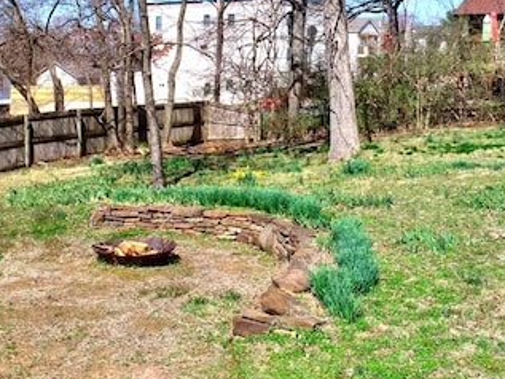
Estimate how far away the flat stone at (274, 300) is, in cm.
498.8
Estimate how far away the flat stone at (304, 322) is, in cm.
467.2
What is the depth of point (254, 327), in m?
4.781
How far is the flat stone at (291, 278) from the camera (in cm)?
537.5
